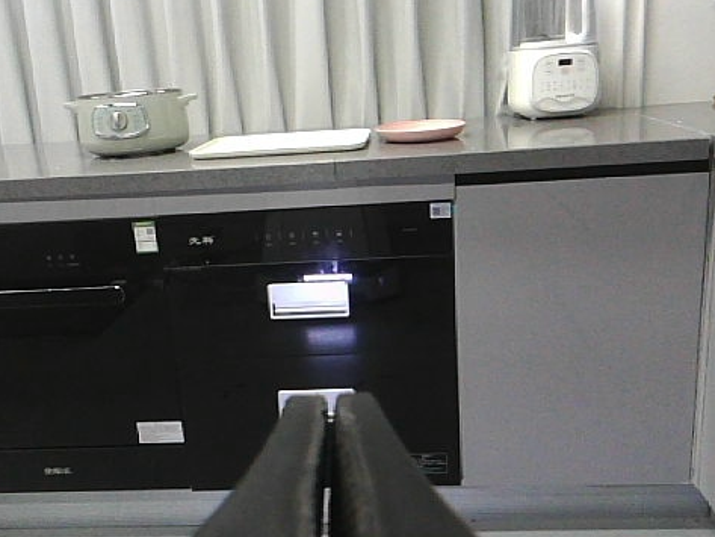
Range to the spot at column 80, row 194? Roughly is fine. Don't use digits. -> One hundred forty-six centimetres.
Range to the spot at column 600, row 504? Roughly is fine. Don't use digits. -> One hundred sixty-four centimetres.
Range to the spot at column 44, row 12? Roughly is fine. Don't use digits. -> One hundred ninety-nine centimetres.
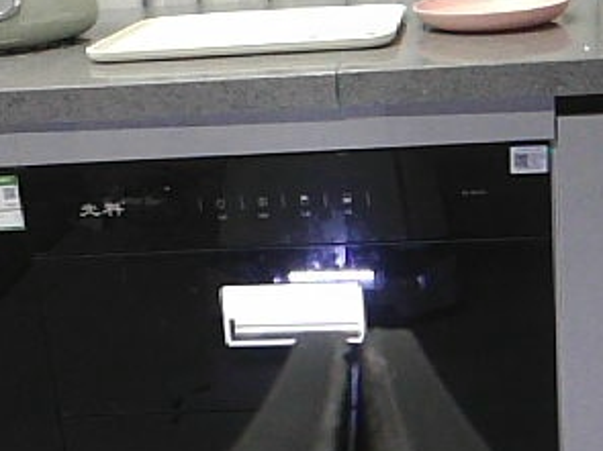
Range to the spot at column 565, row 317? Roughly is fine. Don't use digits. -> One hundred nine centimetres.
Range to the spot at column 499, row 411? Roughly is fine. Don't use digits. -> One hundred fifteen centimetres.
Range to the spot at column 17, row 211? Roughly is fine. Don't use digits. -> One hundred fourteen centimetres.
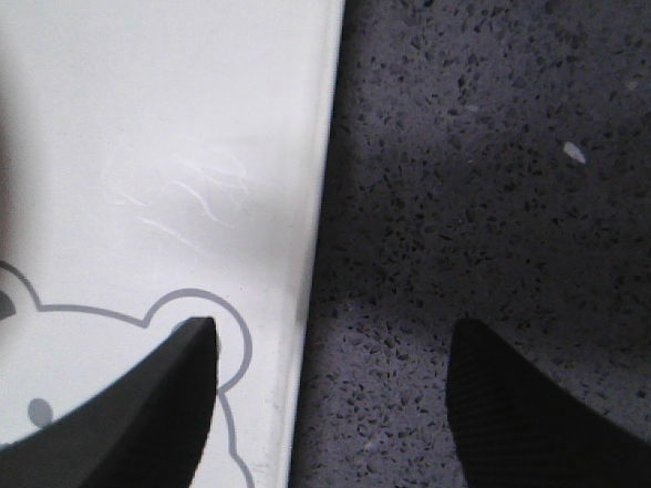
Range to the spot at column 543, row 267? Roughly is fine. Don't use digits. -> Sixteen centimetres.
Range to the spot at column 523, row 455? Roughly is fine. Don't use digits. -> Eight centimetres.
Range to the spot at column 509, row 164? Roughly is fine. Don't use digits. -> Fifteen centimetres.
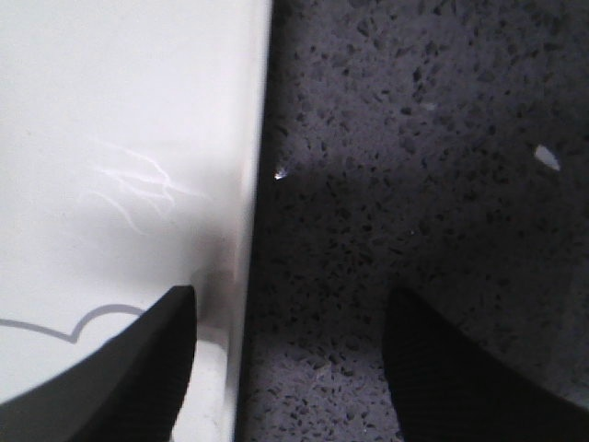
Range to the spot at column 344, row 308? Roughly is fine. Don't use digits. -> Thirteen centimetres.
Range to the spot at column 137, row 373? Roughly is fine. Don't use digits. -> Eight centimetres.
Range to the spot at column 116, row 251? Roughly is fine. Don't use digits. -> Fourteen centimetres.
